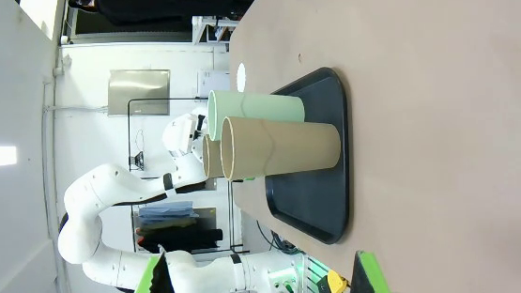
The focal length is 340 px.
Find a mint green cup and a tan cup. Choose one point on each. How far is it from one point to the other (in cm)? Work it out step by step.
Mint green cup: pixel (281, 108), depth ≈ 56.3 cm
Tan cup: pixel (259, 147), depth ≈ 42.6 cm
Gap in the image plane ≈ 8.4 cm
Depth gap = 56.3 - 42.6 = 13.7 cm
Total distance = √(gap in the image plane² + depth gap²) = √(8.4² + 13.7²) = 16.1 cm
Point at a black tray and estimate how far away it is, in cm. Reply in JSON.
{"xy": [310, 200], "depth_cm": 56.5}
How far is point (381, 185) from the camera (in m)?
0.388
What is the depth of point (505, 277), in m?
0.215
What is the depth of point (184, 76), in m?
4.276
